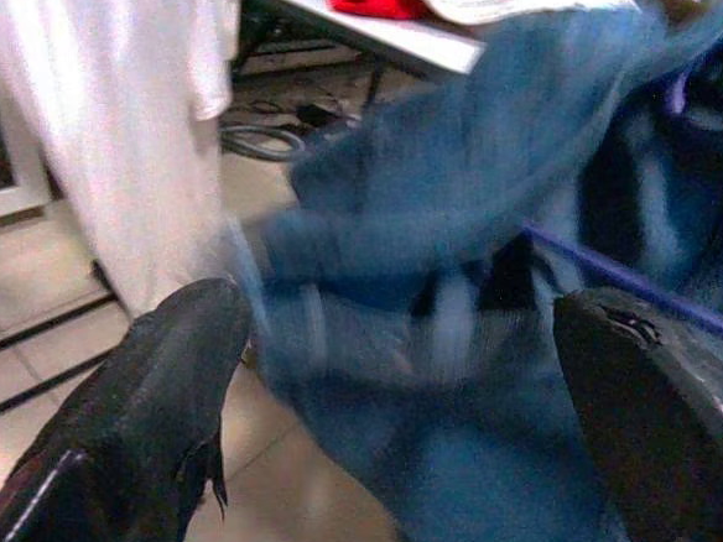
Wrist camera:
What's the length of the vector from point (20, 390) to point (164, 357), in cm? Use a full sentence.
The distance of point (20, 390) from point (164, 357) is about 101.4 centimetres.

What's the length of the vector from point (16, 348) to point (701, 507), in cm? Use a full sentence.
The distance of point (16, 348) from point (701, 507) is about 112.0 centimetres.

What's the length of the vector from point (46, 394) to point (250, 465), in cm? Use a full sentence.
The distance of point (46, 394) from point (250, 465) is about 38.5 centimetres.

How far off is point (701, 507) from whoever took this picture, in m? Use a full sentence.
Point (701, 507) is at a depth of 0.061 metres.

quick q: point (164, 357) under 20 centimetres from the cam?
Yes

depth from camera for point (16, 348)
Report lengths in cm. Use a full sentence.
Point (16, 348) appears at a camera distance of 93.7 centimetres.

